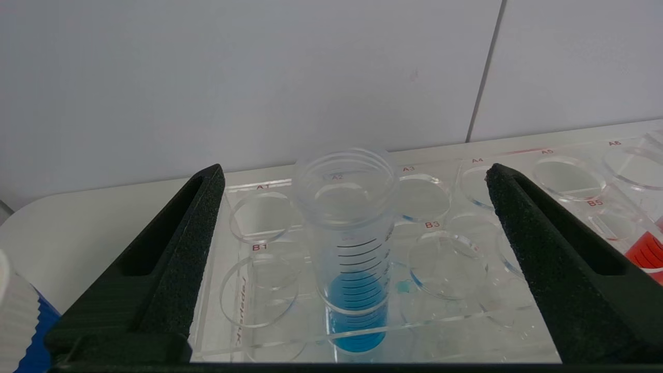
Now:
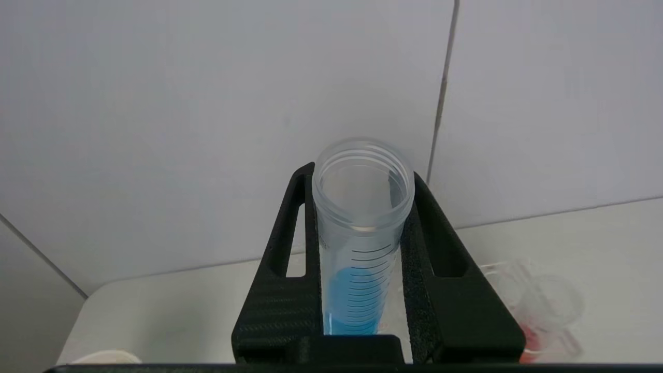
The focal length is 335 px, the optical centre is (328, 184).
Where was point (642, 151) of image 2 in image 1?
out of view
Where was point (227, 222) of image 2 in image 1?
[199, 111]
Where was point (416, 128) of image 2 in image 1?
out of view
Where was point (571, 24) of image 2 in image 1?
out of view
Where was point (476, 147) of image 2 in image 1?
out of view
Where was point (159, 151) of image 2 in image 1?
out of view
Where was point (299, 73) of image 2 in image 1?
out of view
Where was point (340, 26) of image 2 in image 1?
out of view
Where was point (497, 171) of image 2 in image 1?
[583, 43]
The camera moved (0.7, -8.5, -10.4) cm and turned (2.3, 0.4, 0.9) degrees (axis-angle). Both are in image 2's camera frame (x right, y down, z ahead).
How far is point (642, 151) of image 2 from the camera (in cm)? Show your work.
In image 1: out of view, so can't triangulate
Depth by eye ≈ 37.6 cm
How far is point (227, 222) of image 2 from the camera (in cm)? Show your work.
In image 1: (199, 111)
Lens distortion: small
Corrected for the turn = (199, 111) rotated by (-2.3, -0.4, -0.9) degrees = (196, 127)
Disparity in y = 127 − 222 = -95 px
Pixels from centre = 127 − 184 = -57 px
Depth = (focal length × move down − pixels from centre × move ahead) ÷ disparity = (335 × (-8.5) − (-57) × (-10.4)) ÷ (-95) = (-2847.5 − 592.8) ÷ (-95) = -3440.3 ÷ (-95) = 36.2 cm
